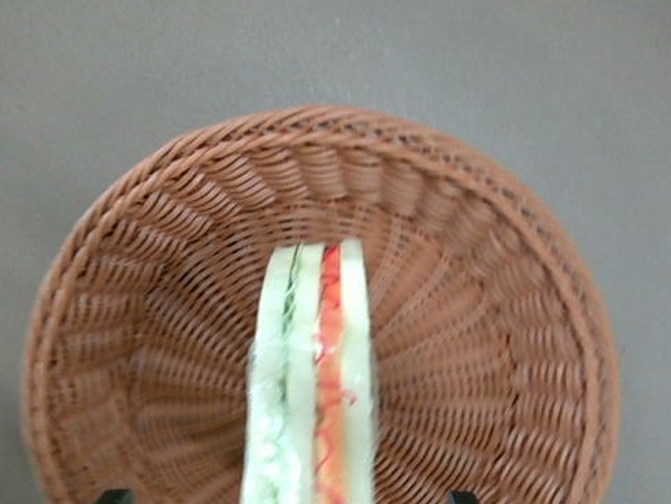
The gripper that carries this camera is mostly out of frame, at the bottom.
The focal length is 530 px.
sideways and up-down end effector shift to the woven basket located at column 481, row 267: 3.6in right, 2.5in up
the woven basket located at column 481, row 267 approach depth from the fingertips: 5.0in
offset from gripper axis to the sandwich located at column 310, row 406: 0.1in right, 0.5in up
end effector to the sandwich located at column 310, row 406 axial: 2.1in
